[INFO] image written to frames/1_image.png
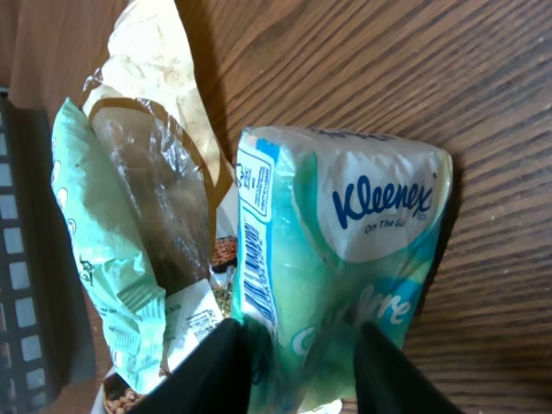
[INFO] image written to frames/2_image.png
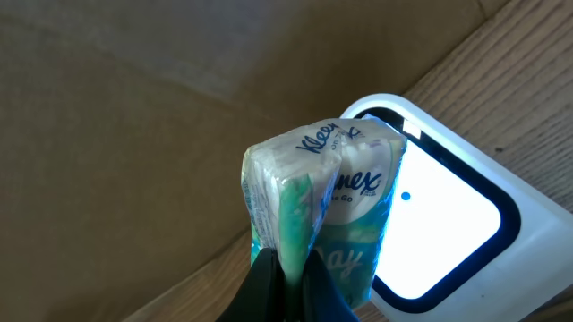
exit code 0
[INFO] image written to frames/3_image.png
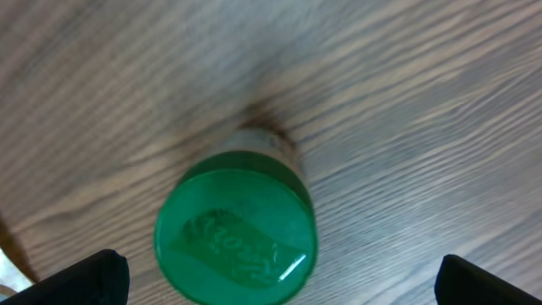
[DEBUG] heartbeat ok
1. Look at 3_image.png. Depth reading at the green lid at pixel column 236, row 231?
It's roughly 12.1 cm from the lens.
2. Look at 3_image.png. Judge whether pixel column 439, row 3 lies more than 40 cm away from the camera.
no
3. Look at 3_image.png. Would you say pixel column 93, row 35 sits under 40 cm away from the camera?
yes
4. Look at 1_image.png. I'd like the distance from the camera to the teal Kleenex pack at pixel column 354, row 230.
About 7.6 cm.
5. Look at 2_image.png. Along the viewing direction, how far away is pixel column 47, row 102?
I'd estimate 15.0 cm.
